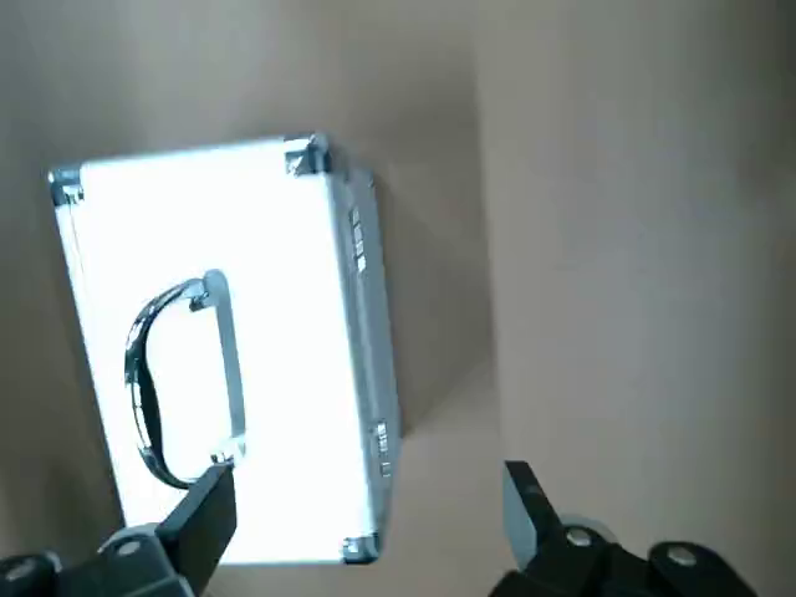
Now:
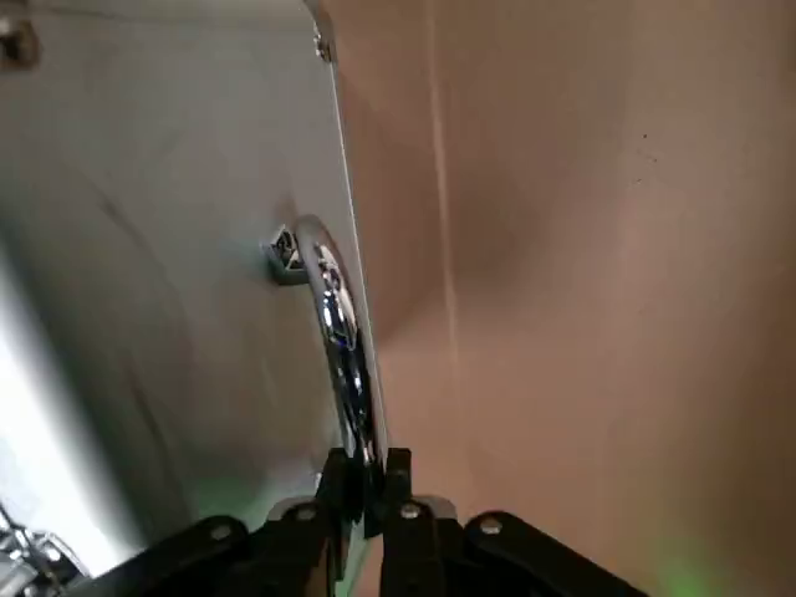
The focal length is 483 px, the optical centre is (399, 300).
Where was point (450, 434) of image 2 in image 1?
[489, 520]
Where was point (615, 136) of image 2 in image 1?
[620, 232]
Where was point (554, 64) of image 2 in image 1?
[566, 178]
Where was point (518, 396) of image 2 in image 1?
[554, 475]
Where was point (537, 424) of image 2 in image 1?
[575, 506]
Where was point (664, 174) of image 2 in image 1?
[665, 263]
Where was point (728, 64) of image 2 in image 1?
[701, 178]
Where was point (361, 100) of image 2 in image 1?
[412, 206]
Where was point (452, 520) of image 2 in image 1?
on the gripper
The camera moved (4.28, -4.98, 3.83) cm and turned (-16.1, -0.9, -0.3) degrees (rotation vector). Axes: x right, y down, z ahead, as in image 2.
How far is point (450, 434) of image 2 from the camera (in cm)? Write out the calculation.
Same point in image 1: (489, 520)
Lens distortion: small
With the camera's turn undone = (489, 520) rotated by (16.1, 0.9, 0.3) degrees = (489, 372)
Shift in y = 372 − 434 = -62 px
Pixels from centre = 372 − 300 = 72 px
Depth = (focal length × move down − pixels from centre × move ahead) ÷ shift = (483 × (-4.98) − 72 × 3.83) ÷ (-62) = (-2405.34 − 275.76) ÷ (-62) = -2681.1 ÷ (-62) = 43.2 cm
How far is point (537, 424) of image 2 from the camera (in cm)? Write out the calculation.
Same point in image 1: (575, 506)
Lens distortion: small
With the camera's turn undone = (575, 506) rotated by (16.1, 0.9, 0.3) degrees = (570, 361)
Shift in y = 361 − 424 = -63 px
Pixels from centre = 361 − 300 = 61 px
Depth = (focal length × move down − pixels from centre × move ahead) ÷ shift = (483 × (-4.98) − 61 × 3.83) ÷ (-63) = (-2405.34 − 233.63) ÷ (-63) = -2638.97 ÷ (-63) = 41.9 cm
